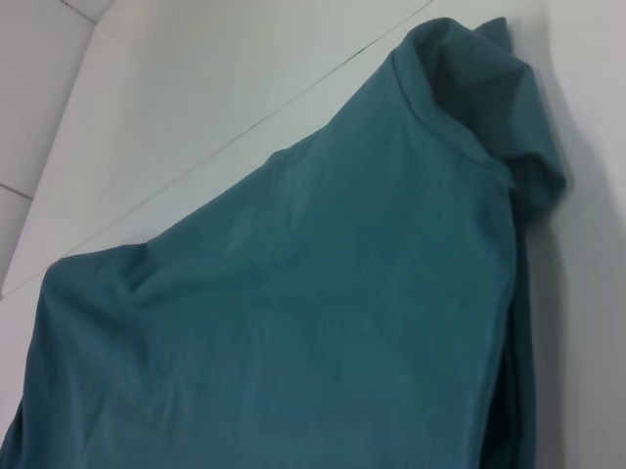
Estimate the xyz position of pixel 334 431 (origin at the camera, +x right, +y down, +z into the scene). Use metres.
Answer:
(0.007, 0.092, 0.281)

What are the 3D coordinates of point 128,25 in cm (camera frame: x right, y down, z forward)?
(-30.5, -34.1, 96.2)

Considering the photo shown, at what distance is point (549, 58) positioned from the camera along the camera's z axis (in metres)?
0.289

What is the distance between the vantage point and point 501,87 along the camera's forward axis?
290mm

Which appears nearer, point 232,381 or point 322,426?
point 322,426

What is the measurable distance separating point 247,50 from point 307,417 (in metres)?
0.387

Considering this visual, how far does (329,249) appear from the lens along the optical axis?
1.103 feet

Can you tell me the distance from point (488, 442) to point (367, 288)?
0.329 feet

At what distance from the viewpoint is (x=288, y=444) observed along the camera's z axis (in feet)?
0.984

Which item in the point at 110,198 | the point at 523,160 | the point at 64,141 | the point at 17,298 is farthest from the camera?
the point at 64,141

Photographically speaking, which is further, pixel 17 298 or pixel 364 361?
pixel 17 298

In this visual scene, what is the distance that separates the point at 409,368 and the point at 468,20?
0.207 metres

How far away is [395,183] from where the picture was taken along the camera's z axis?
1.039ft

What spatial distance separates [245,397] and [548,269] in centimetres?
18.4

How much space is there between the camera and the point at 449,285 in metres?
0.266

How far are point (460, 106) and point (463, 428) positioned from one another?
0.516 ft

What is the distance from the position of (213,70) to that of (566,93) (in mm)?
419

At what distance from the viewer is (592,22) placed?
0.279 meters

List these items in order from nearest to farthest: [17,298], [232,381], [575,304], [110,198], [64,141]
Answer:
[575,304], [232,381], [110,198], [17,298], [64,141]

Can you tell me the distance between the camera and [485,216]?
0.264 m

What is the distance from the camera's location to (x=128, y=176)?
0.673 meters

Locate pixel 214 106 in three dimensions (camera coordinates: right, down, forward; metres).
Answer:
(-0.100, -0.127, 0.572)

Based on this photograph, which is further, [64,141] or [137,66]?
[64,141]
